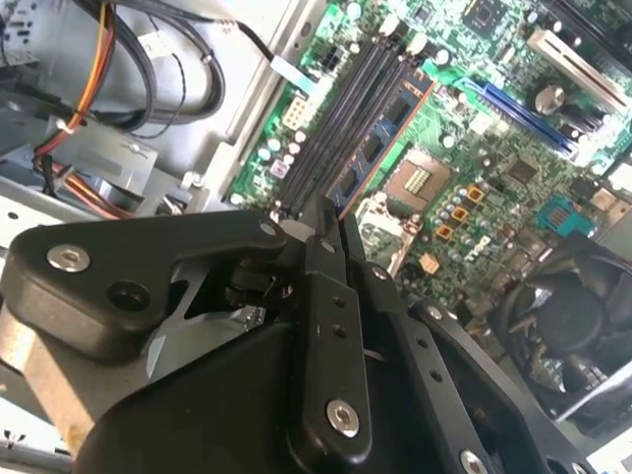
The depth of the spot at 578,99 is 28.1 cm.
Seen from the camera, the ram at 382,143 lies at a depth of 28.6 cm.
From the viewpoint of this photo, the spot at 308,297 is 9.0 cm away.
